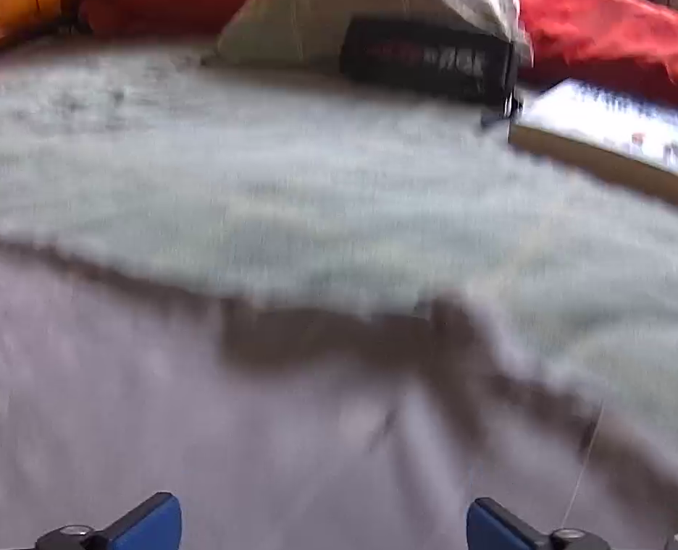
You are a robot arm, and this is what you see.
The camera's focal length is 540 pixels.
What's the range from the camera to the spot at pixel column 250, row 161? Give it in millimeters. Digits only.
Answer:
419
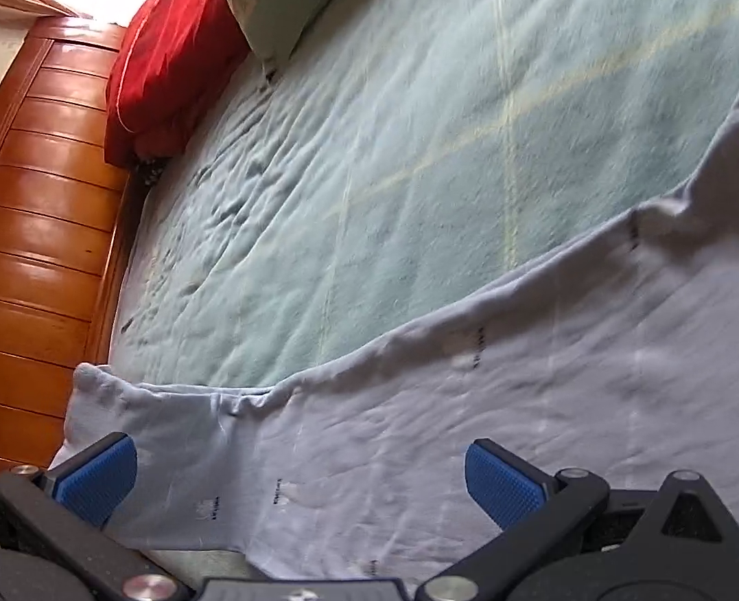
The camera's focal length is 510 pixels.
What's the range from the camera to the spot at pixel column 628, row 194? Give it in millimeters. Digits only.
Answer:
186
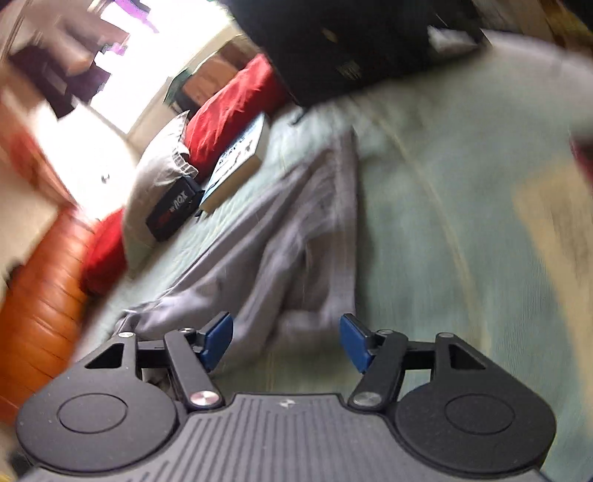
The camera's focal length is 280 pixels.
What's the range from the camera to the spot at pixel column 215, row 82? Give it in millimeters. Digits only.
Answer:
1491
